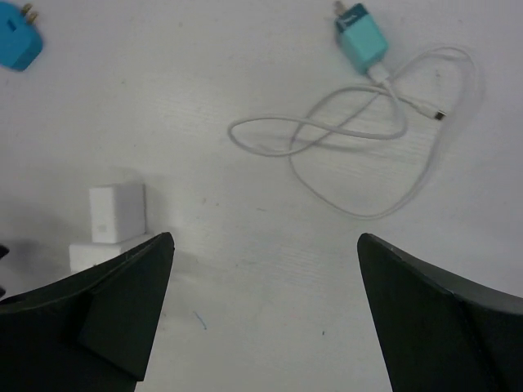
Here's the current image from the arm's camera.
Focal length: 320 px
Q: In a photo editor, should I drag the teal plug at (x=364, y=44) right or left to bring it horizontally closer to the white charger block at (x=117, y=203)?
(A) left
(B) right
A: A
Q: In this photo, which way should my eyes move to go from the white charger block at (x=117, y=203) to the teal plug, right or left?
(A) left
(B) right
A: B
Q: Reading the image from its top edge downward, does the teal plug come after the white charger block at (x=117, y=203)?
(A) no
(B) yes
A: A
